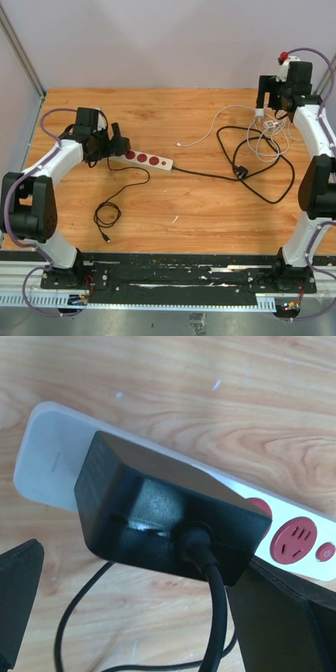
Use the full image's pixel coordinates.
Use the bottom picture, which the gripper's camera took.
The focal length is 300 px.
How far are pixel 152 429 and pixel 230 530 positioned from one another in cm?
10.1

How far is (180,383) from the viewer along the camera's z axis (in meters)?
0.18

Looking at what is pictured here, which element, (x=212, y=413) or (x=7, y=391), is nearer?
(x=7, y=391)

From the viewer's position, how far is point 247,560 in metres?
0.11

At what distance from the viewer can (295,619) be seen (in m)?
0.08

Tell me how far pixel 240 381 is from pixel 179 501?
5.47 inches

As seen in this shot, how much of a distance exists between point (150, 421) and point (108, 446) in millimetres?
78

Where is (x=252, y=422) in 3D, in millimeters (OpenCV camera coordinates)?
(57, -56, 215)

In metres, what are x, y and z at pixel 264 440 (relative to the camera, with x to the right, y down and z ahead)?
(0.068, -0.045, 0.223)

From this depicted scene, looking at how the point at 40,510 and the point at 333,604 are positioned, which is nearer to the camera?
the point at 333,604

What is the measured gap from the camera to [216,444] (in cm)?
20.8

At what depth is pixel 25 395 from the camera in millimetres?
151

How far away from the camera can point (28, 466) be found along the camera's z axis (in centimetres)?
13.4

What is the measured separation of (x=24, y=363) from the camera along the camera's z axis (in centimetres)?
14.7

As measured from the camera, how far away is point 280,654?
91 millimetres

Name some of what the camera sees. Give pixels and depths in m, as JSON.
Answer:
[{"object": "socket", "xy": [55, 457], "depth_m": 0.137}, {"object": "plug", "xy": [160, 504], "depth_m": 0.094}]

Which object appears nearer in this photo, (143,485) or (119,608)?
(143,485)

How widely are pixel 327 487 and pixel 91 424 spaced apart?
0.683 feet
